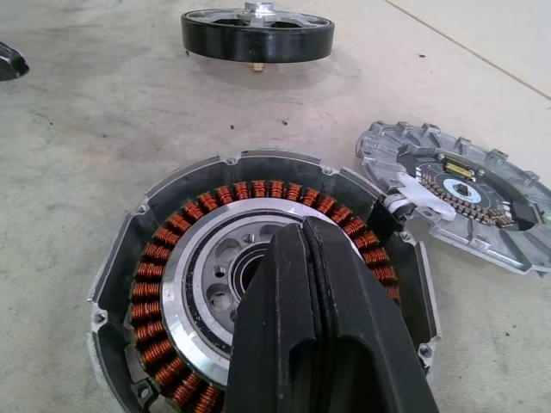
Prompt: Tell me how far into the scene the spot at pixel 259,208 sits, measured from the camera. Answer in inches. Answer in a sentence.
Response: The spot at pixel 259,208 is at a depth of 4.3 in.

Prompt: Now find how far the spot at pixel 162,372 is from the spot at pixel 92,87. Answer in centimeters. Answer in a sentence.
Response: The distance separating the spot at pixel 92,87 and the spot at pixel 162,372 is roughly 15.7 cm.

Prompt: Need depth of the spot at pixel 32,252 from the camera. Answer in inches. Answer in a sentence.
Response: Seen from the camera, the spot at pixel 32,252 lies at a depth of 4.7 in.

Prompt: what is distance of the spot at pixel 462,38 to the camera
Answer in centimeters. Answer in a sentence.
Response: Along the camera's viewing axis, the spot at pixel 462,38 is 23.5 cm out.

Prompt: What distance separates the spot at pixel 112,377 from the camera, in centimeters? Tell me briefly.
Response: The spot at pixel 112,377 sits 8.0 cm from the camera.

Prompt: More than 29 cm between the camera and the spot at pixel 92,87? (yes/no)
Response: No

